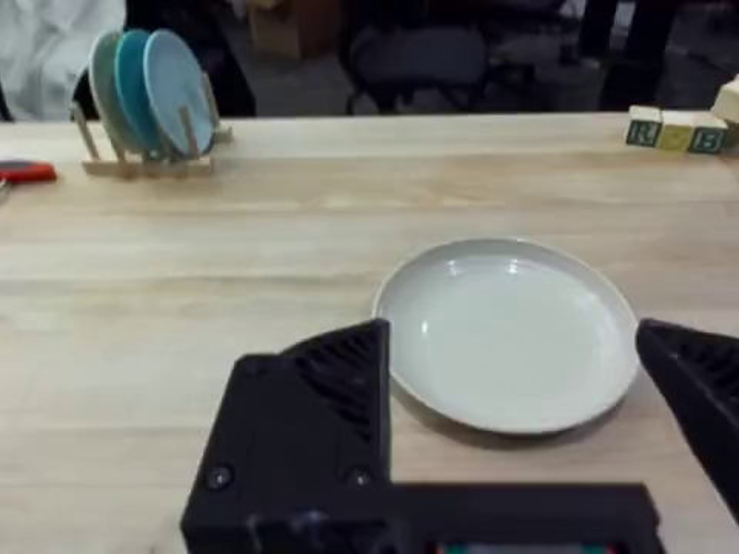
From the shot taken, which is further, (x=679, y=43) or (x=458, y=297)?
(x=679, y=43)

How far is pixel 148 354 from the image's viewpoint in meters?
0.40

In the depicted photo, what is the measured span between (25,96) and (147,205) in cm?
102.2

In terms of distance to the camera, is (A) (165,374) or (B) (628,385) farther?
(A) (165,374)

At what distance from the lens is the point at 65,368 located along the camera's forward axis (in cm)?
39.0

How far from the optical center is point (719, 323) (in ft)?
1.29

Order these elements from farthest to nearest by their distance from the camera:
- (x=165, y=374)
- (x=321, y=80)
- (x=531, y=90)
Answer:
(x=321, y=80)
(x=531, y=90)
(x=165, y=374)

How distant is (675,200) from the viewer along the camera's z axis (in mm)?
506

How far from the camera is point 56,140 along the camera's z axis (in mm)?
633

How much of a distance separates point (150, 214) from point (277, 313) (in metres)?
0.18

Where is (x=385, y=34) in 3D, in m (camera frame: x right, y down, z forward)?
(0.059, -0.867, 2.015)

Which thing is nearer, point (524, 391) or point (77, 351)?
point (524, 391)

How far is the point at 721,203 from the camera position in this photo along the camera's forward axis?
499 mm

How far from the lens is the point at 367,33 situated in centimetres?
198.9

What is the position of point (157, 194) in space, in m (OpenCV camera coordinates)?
(-0.201, -0.078, 0.543)

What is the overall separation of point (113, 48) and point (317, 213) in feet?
0.83

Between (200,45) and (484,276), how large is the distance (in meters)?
1.10

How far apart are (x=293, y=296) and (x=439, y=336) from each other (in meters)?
0.12

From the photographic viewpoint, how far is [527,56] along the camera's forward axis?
9.391 feet

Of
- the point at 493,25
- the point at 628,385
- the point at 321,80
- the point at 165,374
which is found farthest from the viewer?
the point at 321,80

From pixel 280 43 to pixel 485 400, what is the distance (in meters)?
3.06

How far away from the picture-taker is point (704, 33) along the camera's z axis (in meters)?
2.98

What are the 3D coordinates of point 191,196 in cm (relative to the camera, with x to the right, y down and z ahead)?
(-16.8, -7.6, 53.9)
